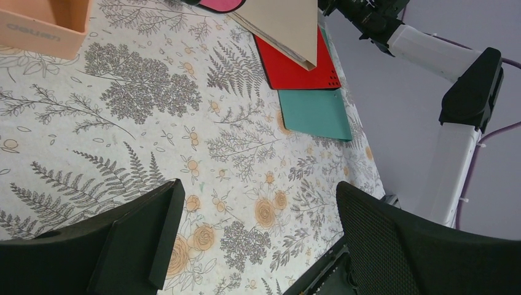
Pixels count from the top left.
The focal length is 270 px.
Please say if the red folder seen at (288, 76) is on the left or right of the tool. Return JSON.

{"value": "right"}

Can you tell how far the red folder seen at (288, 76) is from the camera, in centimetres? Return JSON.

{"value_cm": 49.9}

